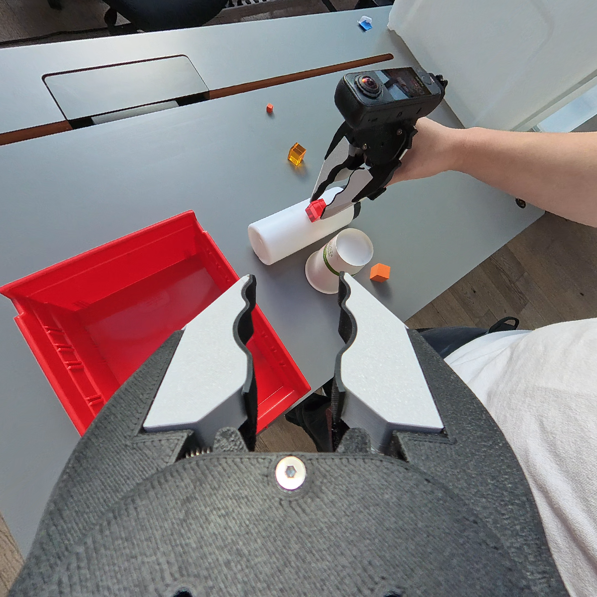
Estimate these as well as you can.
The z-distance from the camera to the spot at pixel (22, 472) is 29.9 cm.
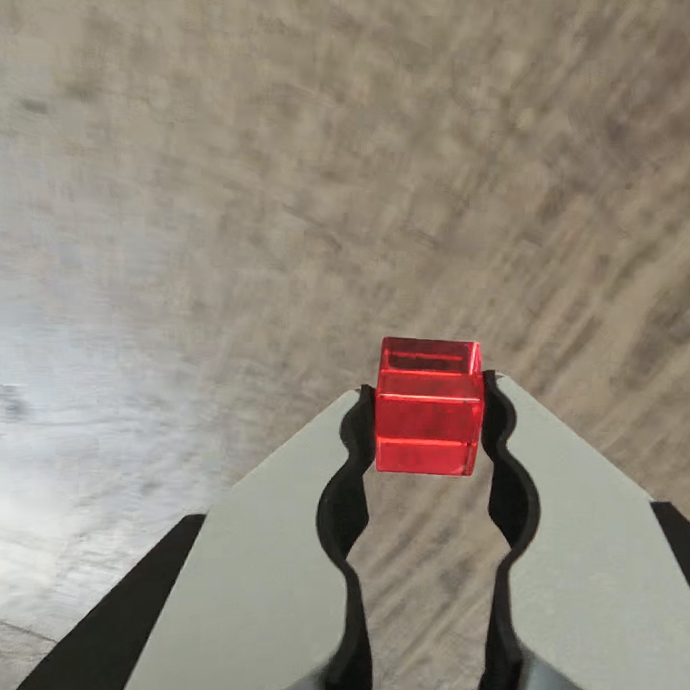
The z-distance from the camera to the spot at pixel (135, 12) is 19.1 cm.
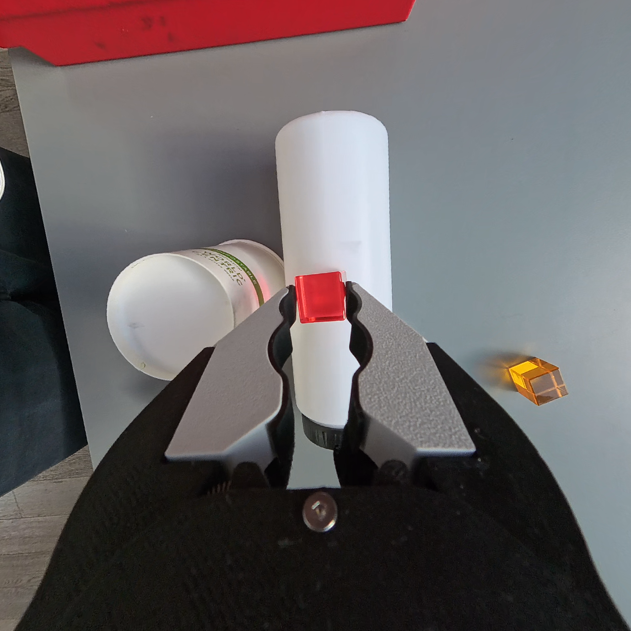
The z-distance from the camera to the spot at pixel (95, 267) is 25.0 cm.
